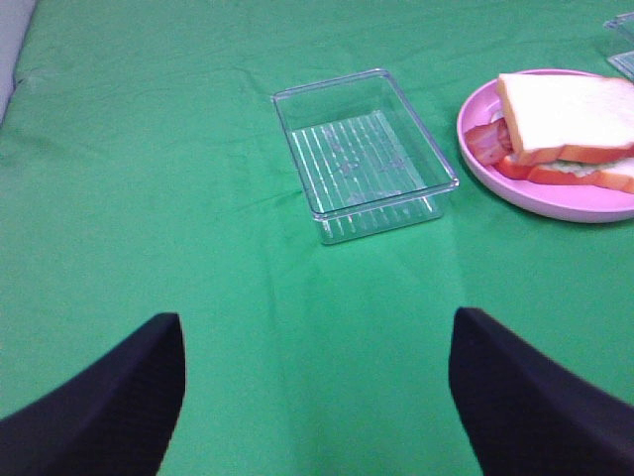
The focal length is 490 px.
Identify whether the plate at (555,198) is left or right of the gripper in the image. right
Tell me how much farther the gripper must advance to line up with the plate at (555,198). 13 in
Left or right of the gripper: the sandwich at (567,118)? right
find the forward offset of the sandwich at (567,118) from the fingertips along the gripper's pointing direction 14 in
